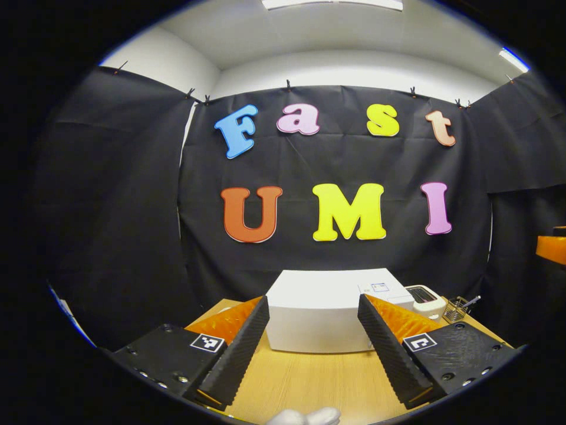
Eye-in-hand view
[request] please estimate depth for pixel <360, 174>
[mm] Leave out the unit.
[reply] 804
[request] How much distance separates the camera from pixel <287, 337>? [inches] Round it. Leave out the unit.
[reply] 16
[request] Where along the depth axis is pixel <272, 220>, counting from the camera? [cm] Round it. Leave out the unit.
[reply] 86
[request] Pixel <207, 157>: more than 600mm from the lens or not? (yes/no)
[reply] Yes
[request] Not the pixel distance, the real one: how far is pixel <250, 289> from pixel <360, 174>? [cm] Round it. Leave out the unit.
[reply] 82
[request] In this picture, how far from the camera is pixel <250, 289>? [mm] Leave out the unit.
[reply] 840
